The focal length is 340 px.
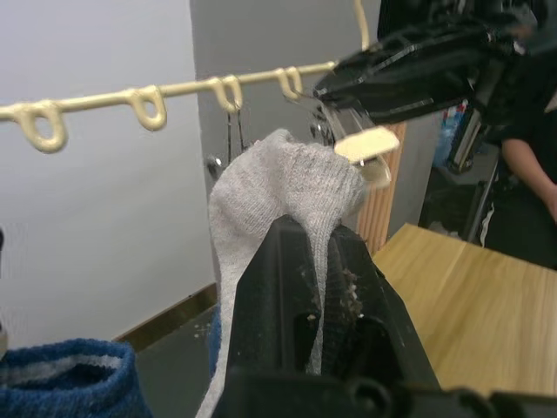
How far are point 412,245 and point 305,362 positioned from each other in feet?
1.52

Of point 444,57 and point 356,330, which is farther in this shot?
point 444,57

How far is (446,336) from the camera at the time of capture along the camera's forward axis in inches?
13.79

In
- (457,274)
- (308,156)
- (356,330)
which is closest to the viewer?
(356,330)

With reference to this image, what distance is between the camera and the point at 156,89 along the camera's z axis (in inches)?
4.46

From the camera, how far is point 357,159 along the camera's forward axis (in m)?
0.11

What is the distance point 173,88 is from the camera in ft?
0.38

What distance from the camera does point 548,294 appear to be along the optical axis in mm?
404

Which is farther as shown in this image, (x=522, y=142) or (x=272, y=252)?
(x=522, y=142)

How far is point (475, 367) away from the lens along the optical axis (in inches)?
12.58

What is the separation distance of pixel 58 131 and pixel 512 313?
455 millimetres

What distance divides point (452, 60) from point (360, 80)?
37 mm

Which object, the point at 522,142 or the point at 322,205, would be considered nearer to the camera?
the point at 322,205

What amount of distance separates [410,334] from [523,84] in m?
0.12

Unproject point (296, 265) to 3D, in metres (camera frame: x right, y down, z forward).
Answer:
(0.004, 0.012, 0.070)

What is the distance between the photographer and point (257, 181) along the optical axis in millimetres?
110

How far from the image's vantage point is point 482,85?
0.13 meters

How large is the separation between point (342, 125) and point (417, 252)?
1.308ft

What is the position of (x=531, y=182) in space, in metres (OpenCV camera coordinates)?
(0.664, -0.068, 0.871)

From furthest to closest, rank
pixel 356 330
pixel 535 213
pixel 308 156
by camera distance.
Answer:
pixel 535 213
pixel 308 156
pixel 356 330

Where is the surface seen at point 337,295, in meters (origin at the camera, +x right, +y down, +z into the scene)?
(0.012, 0.018, 0.069)

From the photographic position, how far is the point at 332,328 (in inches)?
2.70
